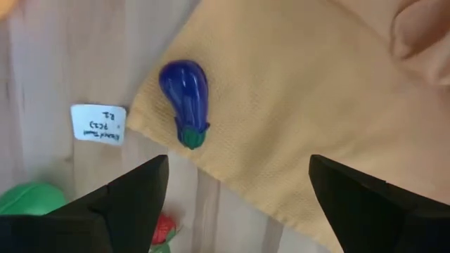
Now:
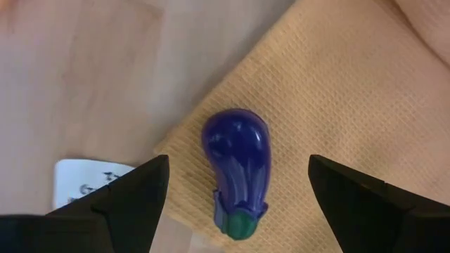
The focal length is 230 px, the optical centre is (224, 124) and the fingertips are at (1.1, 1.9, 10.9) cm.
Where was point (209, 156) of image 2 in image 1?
[166, 93]
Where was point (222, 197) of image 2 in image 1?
[177, 120]
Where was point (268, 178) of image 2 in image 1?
[207, 106]
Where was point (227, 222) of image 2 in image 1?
[183, 136]
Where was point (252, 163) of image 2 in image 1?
[194, 96]
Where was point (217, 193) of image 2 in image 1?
[174, 118]
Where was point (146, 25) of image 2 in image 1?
[115, 6]
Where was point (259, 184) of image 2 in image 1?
[200, 110]
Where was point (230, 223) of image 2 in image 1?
[185, 137]
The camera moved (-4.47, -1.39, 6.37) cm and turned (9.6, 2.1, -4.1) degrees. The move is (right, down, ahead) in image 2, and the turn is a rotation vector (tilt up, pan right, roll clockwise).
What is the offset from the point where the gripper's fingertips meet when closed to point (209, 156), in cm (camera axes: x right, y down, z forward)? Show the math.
Same point in image 1: (166, 93)
Lens distortion: small
With the camera's turn undone = (166, 93) rotated by (-9.6, -2.1, 4.1) degrees = (159, 127)
Parallax in x = 159 − 209 = -50 px
Pixels from centre = 159 − 224 = -65 px
Depth = (focal length × move right − pixels from centre × move ahead) ÷ parallax = (230 × (-4.47) − (-65) × 6.37) ÷ (-50) = (-1028.1 − (-414.05)) ÷ (-50) = -614.05 ÷ (-50) = 12.3 cm
Right of the camera = (x − centre x) × depth ÷ focal length = (209 − 224) × 12.3 ÷ 230 = -0.8 cm
Down from the camera = (y − centre y) × depth ÷ focal length = (156 − 124) × 12.3 ÷ 230 = 1.7 cm
Offset = (right, down, depth) − fingertips = (-0.8, 1.7, 12.3) − (1.1, 1.9, 10.9) = (-1.9, -0.2, 1.4) cm
If I closed now, would that point be between the fingertips? maybe
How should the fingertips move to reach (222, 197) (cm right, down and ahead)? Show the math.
Same point in image 1: (177, 120)
Lens distortion: small
With the camera's turn undone = (177, 120) rotated by (-9.6, -2.1, 4.1) degrees = (167, 155)
Parallax in x = 167 − 222 = -55 px
Pixels from centre = 167 − 224 = -57 px
Depth = (focal length × move right − pixels from centre × move ahead) ÷ parallax = (230 × (-4.47) − (-57) × 6.37) ÷ (-55) = (-1028.1 − (-363.09)) ÷ (-55) = -665.01 ÷ (-55) = 12.1 cm
Right of the camera = (x − centre x) × depth ÷ focal length = (222 − 224) × 12.1 ÷ 230 = -0.1 cm
Down from the camera = (y − centre y) × depth ÷ focal length = (197 − 124) × 12.1 ÷ 230 = 3.8 cm
Offset = (right, down, depth) − fingertips = (-0.1, 3.8, 12.1) − (1.1, 1.9, 10.9) = (-1.2, 1.9, 1.2) cm
If I closed now, would that point be between the fingertips? no
